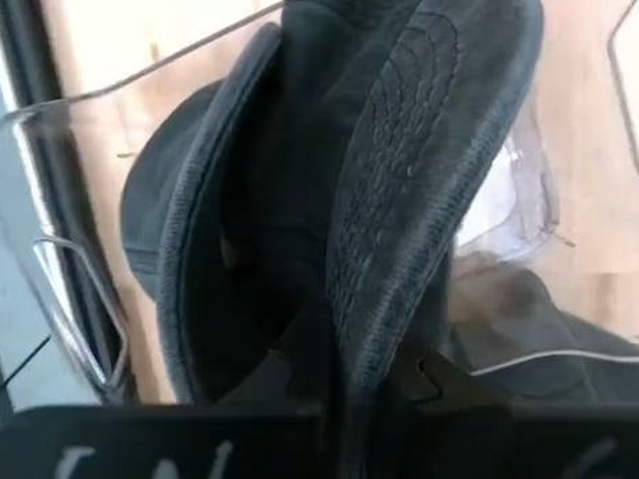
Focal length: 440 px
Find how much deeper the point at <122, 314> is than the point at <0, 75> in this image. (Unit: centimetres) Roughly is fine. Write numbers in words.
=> Five centimetres.
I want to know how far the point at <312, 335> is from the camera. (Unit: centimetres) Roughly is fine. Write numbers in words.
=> Eight centimetres.
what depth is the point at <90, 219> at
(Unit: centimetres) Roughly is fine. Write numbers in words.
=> Twenty-eight centimetres.
